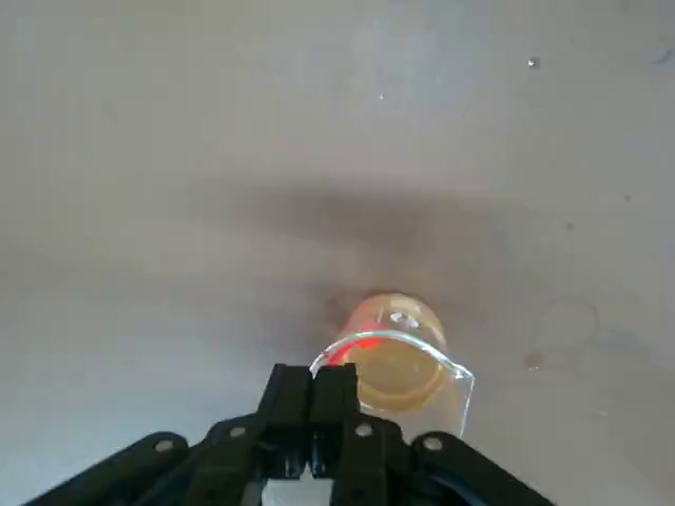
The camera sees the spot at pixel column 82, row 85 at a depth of 255 mm.
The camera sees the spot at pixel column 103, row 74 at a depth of 252 mm.
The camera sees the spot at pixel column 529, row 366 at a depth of 290 mm.
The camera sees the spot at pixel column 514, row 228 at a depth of 263 mm.
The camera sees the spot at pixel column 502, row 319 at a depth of 281 mm.
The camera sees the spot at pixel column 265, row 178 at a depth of 264 mm.
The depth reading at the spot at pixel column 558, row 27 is 229 mm.
